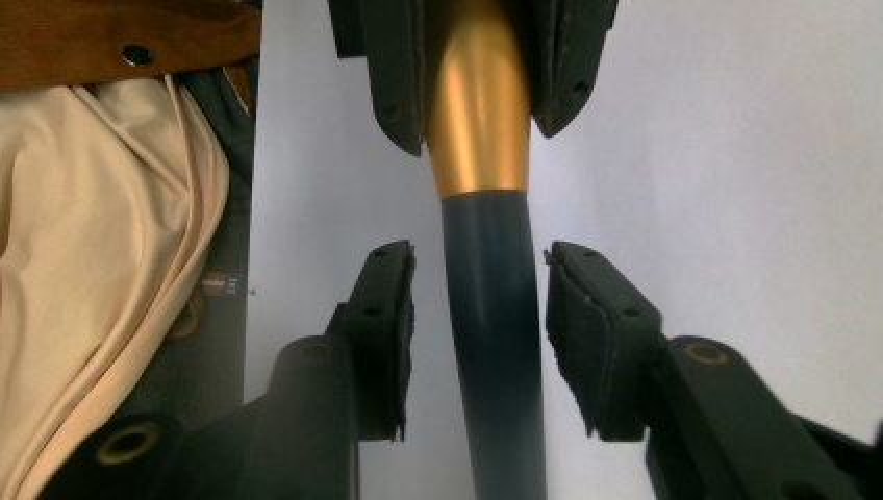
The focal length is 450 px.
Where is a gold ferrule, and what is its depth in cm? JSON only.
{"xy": [480, 96], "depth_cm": 8.5}
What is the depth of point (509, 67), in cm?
8.6
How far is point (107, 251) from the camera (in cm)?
21.6
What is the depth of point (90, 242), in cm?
21.3
